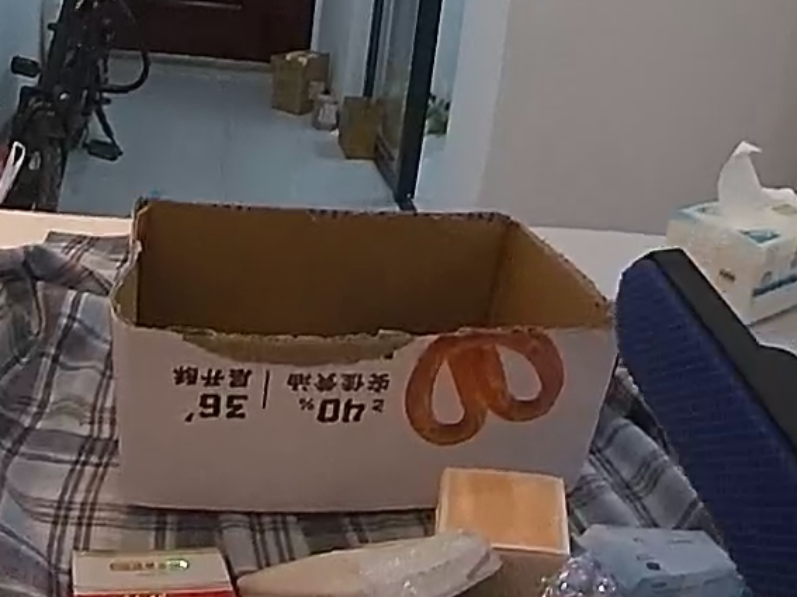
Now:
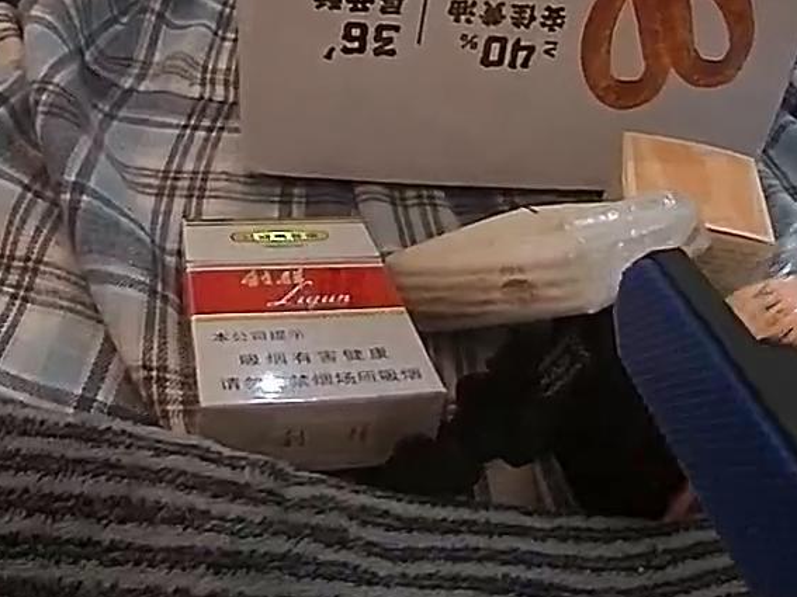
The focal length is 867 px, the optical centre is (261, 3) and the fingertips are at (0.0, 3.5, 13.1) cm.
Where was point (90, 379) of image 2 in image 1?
out of view
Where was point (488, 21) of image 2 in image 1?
[322, 388]
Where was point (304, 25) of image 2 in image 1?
[167, 397]
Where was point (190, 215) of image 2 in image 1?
[79, 543]
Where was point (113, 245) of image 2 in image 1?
[15, 568]
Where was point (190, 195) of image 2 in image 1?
[80, 524]
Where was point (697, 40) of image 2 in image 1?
[510, 386]
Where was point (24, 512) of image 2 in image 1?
out of view
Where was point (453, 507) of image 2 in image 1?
out of view
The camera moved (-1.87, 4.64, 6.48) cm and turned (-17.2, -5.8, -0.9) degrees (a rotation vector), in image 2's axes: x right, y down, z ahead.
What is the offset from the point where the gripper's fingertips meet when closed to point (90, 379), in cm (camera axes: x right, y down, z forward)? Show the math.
Match in image 1: out of view, so can't triangulate
Depth ≈ 21.5 cm
Right of the camera ≈ -4.6 cm
Down from the camera ≈ 10.2 cm
From the fingertips = (right, down, depth) − fingertips = (-4.6, 10.2, 21.5) − (0.0, 3.5, 13.1) = (-4.6, 6.7, 8.4) cm
If I closed now, would that point be between the fingertips? no
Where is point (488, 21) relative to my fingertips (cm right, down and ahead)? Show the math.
Match in image 1: (322, 388)
Lens distortion: noticeable, but triangulation still works here
Without the rotation = (322, 388) rotated by (17.2, 5.8, 0.9) degrees = (400, 109)
Disparity in x = 400 − 488 = -88 px
Pixels from centre = 400 − 261 = 139 px
Depth = (focal length × move right − pixels from centre × move ahead) ÷ disparity = (867 × (-1.87) − 139 × 6.48) ÷ (-88) = (-1621.29 − 900.72) ÷ (-88) = -2522.01 ÷ (-88) = 28.7 cm
Right of the camera ≈ 7.7 cm
Down from the camera ≈ 0.6 cm
From the fingertips = (right, down, depth) − fingertips = (7.7, 0.6, 28.7) − (0.0, 3.5, 13.1) = (7.7, -2.9, 15.6) cm
If I closed now, would that point be between the fingertips? no
